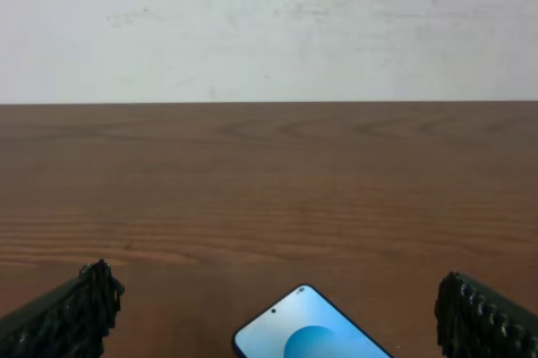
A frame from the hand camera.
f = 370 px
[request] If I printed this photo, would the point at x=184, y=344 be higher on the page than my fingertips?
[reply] No.
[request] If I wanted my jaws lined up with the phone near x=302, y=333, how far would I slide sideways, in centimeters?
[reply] From here, 1.8 centimeters right.
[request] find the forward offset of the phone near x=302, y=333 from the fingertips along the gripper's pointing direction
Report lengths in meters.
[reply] The phone near x=302, y=333 is 0.104 meters ahead.
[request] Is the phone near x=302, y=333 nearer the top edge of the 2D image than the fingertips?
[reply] No.
